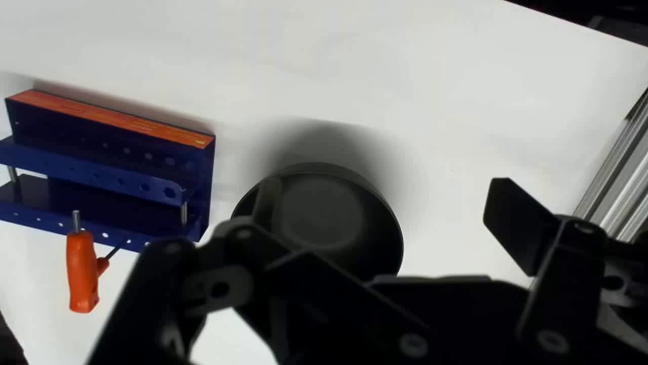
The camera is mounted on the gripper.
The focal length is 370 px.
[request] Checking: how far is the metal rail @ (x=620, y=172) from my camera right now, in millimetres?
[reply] 327 millimetres
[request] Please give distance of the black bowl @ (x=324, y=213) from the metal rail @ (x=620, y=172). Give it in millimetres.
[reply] 273 millimetres
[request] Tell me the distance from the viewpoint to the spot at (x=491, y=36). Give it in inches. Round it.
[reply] 12 inches
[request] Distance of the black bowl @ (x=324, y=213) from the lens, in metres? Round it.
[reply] 0.40 metres
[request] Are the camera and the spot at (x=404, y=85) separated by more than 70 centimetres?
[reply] Nope
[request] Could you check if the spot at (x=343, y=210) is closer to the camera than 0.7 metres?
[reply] Yep
